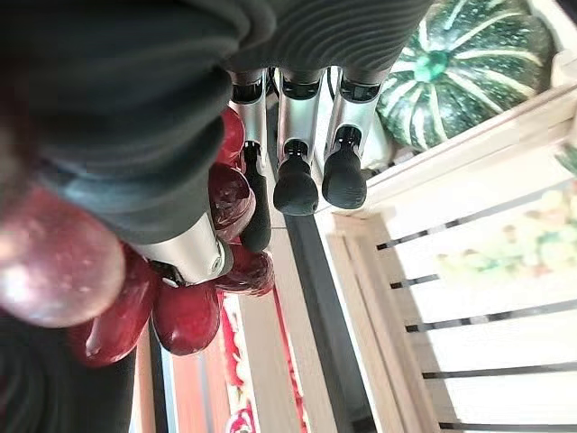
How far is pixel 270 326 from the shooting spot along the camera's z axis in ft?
1.35

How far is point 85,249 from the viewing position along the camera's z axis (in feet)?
0.24

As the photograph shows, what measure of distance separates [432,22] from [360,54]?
43.7cm

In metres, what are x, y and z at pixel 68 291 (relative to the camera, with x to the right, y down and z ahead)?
(-0.052, 0.015, 0.073)

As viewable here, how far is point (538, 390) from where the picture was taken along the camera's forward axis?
384 mm

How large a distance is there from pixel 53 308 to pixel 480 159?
48.3 cm

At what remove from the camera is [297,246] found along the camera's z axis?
50.2 centimetres

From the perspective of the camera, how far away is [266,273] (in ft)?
0.43

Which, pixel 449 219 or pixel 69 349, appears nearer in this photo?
pixel 69 349

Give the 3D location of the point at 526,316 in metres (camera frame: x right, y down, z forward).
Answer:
(0.349, 0.114, 0.396)

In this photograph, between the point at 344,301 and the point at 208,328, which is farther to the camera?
the point at 344,301

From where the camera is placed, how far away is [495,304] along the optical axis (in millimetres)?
420

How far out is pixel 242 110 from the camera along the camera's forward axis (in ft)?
0.44

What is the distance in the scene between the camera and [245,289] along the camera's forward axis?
0.13 meters

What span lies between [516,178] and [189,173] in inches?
20.38

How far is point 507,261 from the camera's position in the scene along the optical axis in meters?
0.41

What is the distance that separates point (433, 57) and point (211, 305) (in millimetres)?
457

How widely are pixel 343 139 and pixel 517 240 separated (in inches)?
16.32

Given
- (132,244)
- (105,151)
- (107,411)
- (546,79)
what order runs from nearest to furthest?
1. (105,151)
2. (132,244)
3. (107,411)
4. (546,79)

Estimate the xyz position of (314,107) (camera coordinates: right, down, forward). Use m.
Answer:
(0.019, -0.059, 0.136)

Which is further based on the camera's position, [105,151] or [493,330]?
[493,330]

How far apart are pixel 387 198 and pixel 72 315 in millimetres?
473

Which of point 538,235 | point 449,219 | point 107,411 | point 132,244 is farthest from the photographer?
point 449,219
